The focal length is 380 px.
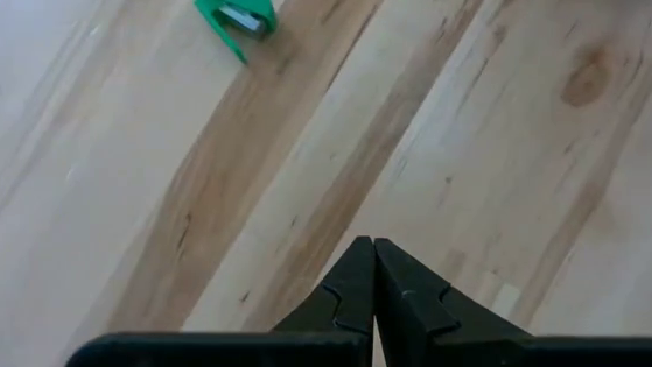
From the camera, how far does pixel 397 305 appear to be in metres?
0.07

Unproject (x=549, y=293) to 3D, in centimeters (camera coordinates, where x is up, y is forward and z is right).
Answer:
(-5.3, 17.8, 10.9)

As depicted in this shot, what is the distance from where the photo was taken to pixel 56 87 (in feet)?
0.66

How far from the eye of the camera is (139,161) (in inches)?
7.66

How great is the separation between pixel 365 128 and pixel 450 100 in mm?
45

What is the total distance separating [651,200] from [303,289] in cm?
17.7

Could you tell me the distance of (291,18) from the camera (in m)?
0.20

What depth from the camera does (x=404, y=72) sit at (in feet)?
0.63

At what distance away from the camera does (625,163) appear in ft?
0.60

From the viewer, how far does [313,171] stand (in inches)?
7.48

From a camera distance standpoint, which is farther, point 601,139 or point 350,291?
point 601,139

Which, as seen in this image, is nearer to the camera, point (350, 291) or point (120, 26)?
point (350, 291)

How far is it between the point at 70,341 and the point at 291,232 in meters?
0.12

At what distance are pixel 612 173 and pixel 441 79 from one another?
0.318ft

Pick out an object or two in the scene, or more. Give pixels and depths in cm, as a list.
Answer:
- small green stapler (237, 15): 18.5 cm

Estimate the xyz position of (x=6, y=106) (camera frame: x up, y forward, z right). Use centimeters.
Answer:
(4.0, 20.0, -16.7)

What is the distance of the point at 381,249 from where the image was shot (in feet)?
0.31

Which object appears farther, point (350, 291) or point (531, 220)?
point (531, 220)
